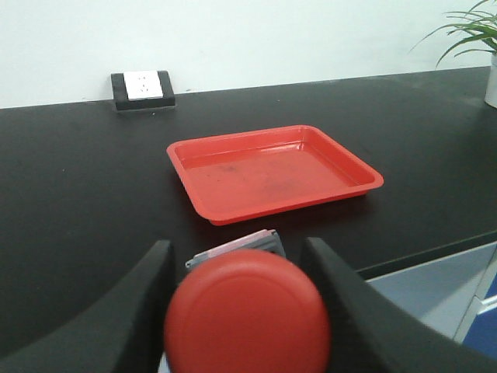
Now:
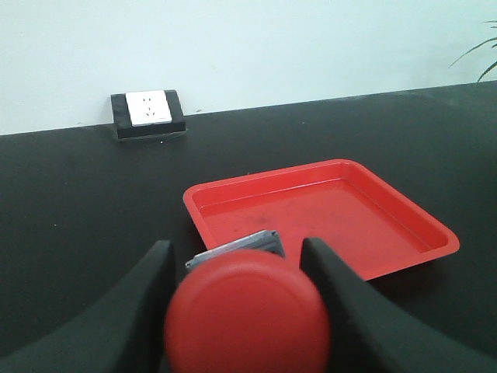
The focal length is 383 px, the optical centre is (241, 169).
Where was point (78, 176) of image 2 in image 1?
[83, 137]
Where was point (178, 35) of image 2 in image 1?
[168, 22]
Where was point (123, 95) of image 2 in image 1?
[121, 74]
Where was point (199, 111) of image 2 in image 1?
[188, 90]
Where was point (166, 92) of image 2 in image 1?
[159, 72]
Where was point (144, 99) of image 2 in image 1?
[139, 78]
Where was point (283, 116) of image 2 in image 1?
[262, 95]
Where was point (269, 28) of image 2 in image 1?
[249, 17]
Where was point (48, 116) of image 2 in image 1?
[57, 91]
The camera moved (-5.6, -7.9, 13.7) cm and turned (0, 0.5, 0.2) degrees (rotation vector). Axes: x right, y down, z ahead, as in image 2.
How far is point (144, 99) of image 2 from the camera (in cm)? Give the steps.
In image 1: (139, 78)
Lens distortion: small
With the camera's turn undone = (139, 78) rotated by (0, -0.5, -0.2) degrees = (135, 78)
Shift in y = 78 − 99 = -21 px
Pixels from centre = 78 − 169 = -91 px
Depth = (focal length × move down − pixels from centre × move ahead) / shift = (383 × (-7.9) − (-91) × 13.7) / (-21) = (-3025.7 − (-1246.7)) / (-21) = -1779 / (-21) = 84.7 cm
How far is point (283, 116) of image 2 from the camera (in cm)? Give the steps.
In image 1: (262, 95)
Lens distortion: small
With the camera's turn undone = (262, 95) rotated by (0, -0.5, -0.2) degrees = (258, 95)
Shift in x = 258 − 283 = -25 px
Pixels from centre = 258 − 241 = 17 px
Depth = (focal length × move right − pixels from centre × move ahead) / shift = (383 × (-5.6) − 17 × 13.7) / (-25) = (-2144.8 − 232.9) / (-25) = -2377.7 / (-25) = 95.1 cm
